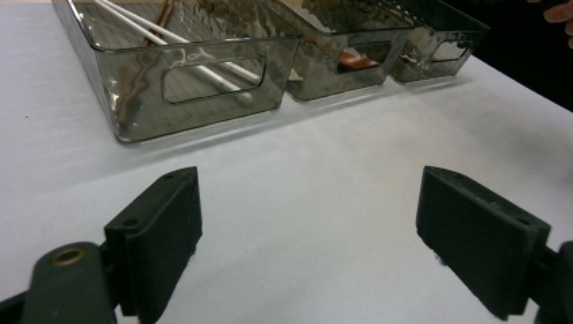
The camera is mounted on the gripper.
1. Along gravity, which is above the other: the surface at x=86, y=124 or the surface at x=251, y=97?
The surface at x=251, y=97
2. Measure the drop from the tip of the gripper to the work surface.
Approx. 91 mm
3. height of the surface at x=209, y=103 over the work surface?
Approx. 25 mm
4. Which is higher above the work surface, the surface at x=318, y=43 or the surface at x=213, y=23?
The surface at x=318, y=43
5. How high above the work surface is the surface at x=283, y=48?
Approx. 69 mm
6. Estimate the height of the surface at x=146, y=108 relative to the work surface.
Approx. 32 mm
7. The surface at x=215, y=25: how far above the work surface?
Approx. 15 mm
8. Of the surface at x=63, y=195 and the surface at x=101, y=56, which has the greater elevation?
The surface at x=101, y=56
